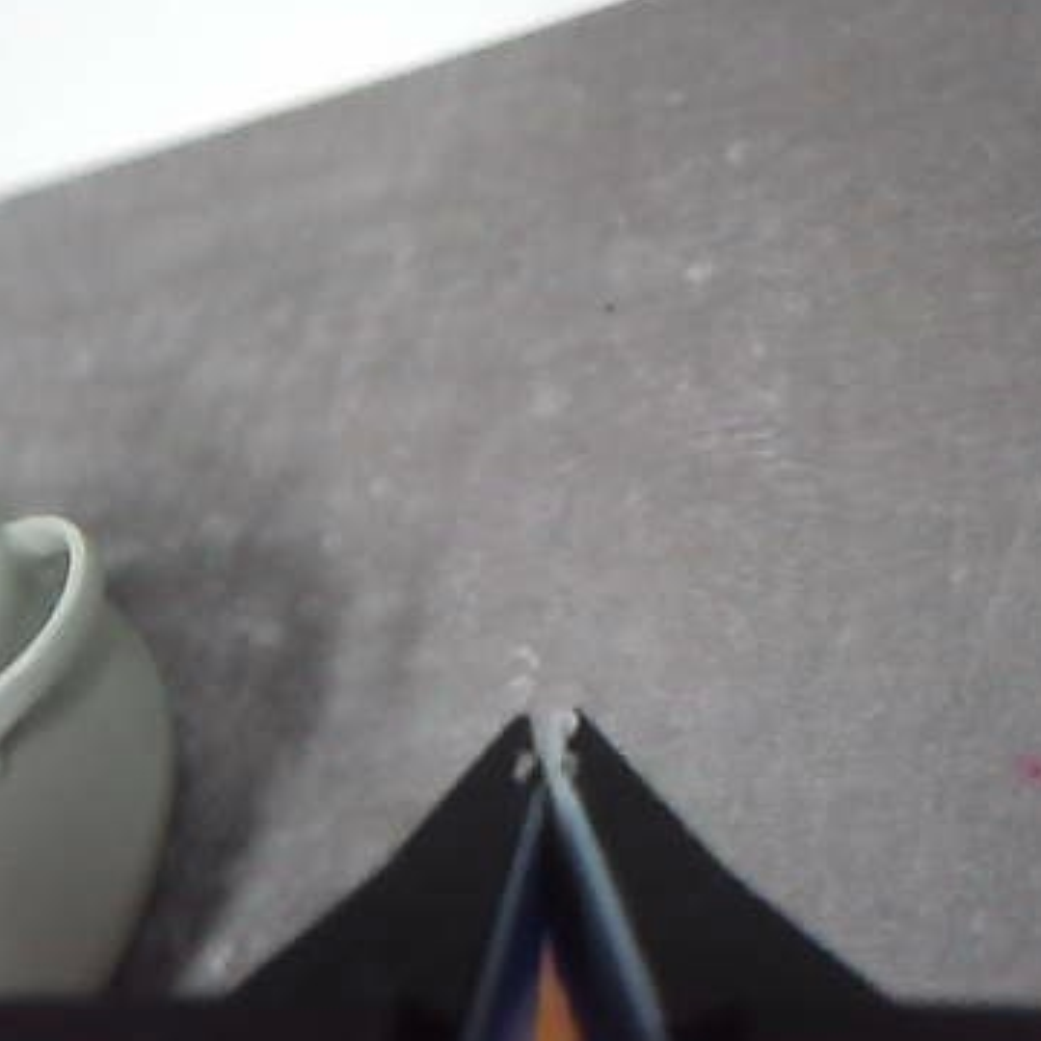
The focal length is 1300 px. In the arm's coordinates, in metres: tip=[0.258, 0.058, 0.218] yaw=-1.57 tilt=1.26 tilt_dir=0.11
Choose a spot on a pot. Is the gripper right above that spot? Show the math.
Pot: at (10, 848)
Where the gripper would land: below the image
Offset right in the image ≈ -0.190 m
Offset up in the image ≈ 0.113 m
Image right, in the arm's axes = (cos(yaw), sin(yaw)) = (cos(-1.57), sin(-1.57)) = (0.001, -1.000)
Image up, in the arm's axes = (-sin(yaw), cos(yaw)) = (1.000, 0.001)
Move = offset right × image right + offset up × image up = -0.190 × (0.001, -1.000) + 0.113 × (1.000, 0.001) = (0.113, 0.190) m
New position = tip + move = (0.258, 0.058) + (0.113, 0.190) = (0.371, 0.248) m
Length of the move = √(0.113² + 0.190²) = 0.221 m
Lined up (within 0.02 m)? 0.221 ≥ 0.02, so no
